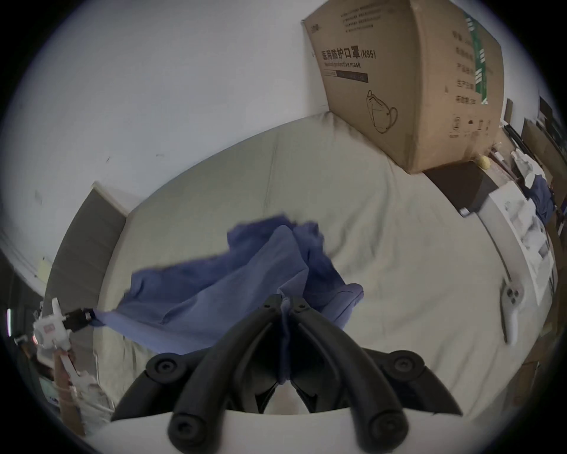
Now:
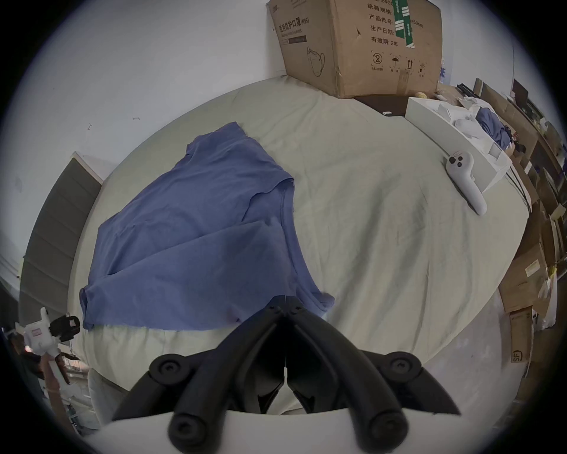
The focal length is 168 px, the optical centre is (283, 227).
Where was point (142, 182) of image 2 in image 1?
[176, 265]
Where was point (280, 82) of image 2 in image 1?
[328, 127]
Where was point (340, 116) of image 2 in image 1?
[419, 221]
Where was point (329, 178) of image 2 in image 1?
[406, 343]
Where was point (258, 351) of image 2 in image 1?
on the gripper
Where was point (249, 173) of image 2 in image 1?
hidden
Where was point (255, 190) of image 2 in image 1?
hidden
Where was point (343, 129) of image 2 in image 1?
[424, 254]
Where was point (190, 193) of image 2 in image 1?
hidden
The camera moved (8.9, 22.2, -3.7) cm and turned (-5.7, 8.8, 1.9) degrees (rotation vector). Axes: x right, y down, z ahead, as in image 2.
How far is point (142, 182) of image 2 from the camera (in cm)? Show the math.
Same point in image 1: (176, 265)
Lens distortion: too large to triangulate
Estimated depth: about 40.0 cm
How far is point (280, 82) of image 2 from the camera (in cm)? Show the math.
Same point in image 1: (328, 127)
Lens distortion: too large to triangulate
Estimated depth: about 60.2 cm
